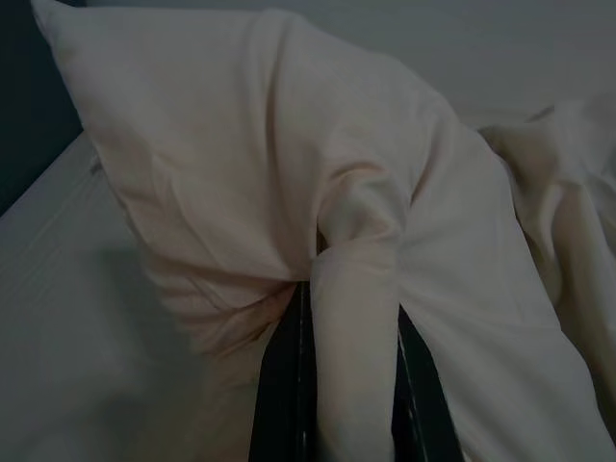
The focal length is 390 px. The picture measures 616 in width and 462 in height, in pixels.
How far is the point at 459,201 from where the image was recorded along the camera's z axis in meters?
0.144

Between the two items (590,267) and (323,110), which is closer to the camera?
(323,110)

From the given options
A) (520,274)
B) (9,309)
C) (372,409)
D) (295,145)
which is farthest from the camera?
(9,309)

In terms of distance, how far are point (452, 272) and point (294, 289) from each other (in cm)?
5.5

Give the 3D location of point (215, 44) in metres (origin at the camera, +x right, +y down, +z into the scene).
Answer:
(-0.031, -0.059, 0.126)

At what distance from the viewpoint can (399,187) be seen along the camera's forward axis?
104mm

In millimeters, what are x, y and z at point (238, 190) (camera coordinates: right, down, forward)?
(-21, -11, 112)

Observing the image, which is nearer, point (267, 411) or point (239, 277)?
point (267, 411)

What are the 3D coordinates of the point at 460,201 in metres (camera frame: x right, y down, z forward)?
(0.054, -0.010, 0.144)

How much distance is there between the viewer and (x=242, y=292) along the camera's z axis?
0.372 feet

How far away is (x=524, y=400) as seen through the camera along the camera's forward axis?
4.75 inches

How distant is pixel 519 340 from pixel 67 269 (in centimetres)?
31.5

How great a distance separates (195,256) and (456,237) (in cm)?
8.8

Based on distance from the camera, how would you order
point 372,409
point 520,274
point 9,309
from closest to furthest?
point 372,409 < point 520,274 < point 9,309

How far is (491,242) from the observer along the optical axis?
0.152 meters

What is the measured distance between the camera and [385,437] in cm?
6.6

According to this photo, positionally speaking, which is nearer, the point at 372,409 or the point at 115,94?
the point at 372,409

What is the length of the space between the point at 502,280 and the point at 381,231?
3.30 inches

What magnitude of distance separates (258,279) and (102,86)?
7.6 cm

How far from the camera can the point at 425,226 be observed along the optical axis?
127 mm

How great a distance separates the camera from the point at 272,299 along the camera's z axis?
115 mm

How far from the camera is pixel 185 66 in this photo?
12.4 centimetres

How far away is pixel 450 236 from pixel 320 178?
6.1 cm
